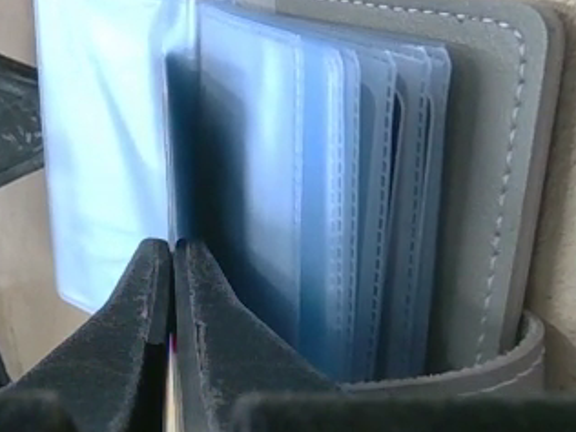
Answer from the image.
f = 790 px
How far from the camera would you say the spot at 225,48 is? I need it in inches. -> It's 6.1 in away.
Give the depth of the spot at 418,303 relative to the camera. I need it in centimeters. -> 13.4 cm, roughly.
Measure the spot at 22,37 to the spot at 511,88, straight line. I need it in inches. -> 9.4 in
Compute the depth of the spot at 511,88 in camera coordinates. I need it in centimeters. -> About 10.8 cm.
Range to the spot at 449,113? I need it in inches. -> Depth: 4.8 in.
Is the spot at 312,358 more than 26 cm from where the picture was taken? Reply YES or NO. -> NO
